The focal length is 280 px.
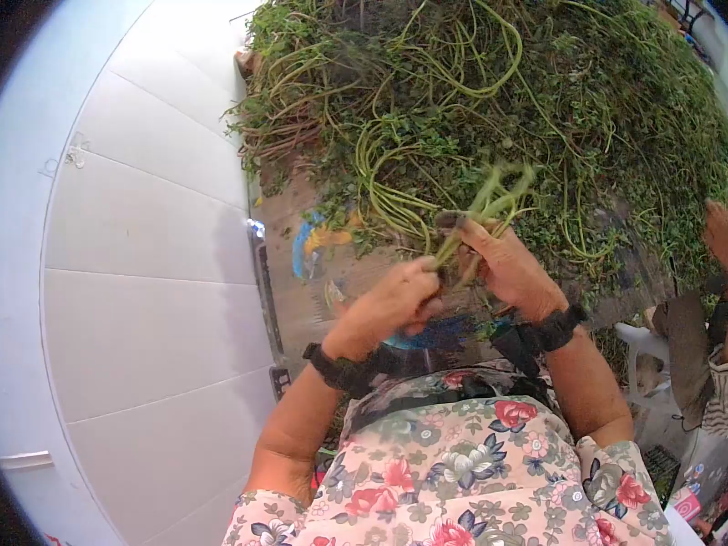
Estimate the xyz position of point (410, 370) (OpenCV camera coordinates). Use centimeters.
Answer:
(6.6, 13.8, 37.9)

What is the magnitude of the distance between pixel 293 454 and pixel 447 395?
7.50 inches

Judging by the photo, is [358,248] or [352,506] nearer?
[352,506]

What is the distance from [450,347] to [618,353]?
107.7cm

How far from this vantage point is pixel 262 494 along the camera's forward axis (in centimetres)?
19.1

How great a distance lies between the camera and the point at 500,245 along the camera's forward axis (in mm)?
244

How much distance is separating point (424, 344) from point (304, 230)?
259mm

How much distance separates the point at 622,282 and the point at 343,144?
50.5cm

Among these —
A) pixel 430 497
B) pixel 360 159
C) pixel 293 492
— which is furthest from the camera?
pixel 360 159

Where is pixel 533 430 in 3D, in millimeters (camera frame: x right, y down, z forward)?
(146, 137, 182)

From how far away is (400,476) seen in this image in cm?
18.2

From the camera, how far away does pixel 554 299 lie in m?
0.230

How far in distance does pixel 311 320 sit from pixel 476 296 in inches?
9.83

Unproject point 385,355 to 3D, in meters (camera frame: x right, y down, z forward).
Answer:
(0.031, 0.119, 0.393)

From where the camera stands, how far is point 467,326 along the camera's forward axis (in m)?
0.360

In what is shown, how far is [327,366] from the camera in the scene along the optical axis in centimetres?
27.4

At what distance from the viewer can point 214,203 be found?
3.668ft

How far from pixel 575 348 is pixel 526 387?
0.339ft

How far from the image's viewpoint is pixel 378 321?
0.856 ft

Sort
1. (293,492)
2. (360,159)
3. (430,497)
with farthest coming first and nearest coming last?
(360,159) → (293,492) → (430,497)

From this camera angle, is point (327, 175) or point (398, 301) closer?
point (398, 301)

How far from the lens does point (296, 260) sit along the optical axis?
1.472ft

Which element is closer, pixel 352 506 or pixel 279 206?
pixel 352 506
